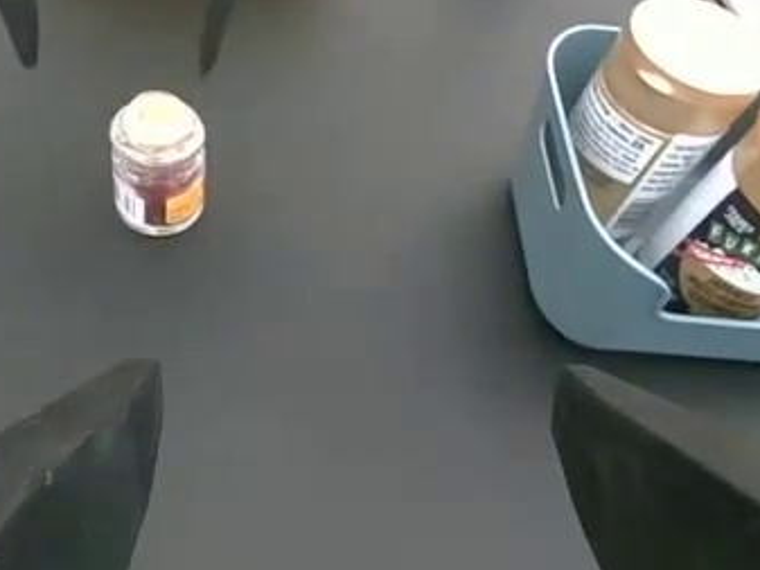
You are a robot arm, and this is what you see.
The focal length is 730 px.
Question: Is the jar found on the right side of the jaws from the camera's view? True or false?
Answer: False.

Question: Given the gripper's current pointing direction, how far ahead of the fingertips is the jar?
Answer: ~7.8 in.

